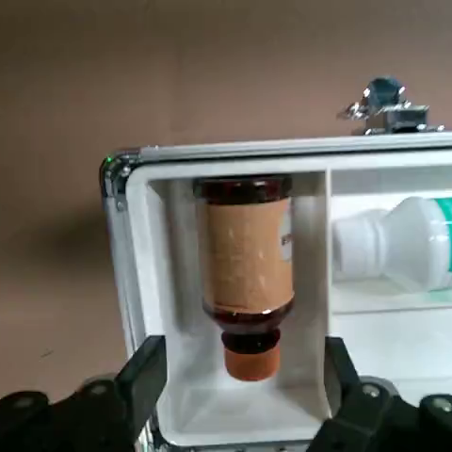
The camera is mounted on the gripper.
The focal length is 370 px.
left/right + up/down from the gripper axis to the kit at <232, 432>
In m, please. Return JSON. Use signs: + is right and down.
=> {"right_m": -0.009, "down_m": 0.054}
Tool tip moves 0.05m along its heading. Still short of the kit at <232, 432> afterwards? Return JSON.
=> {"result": false}
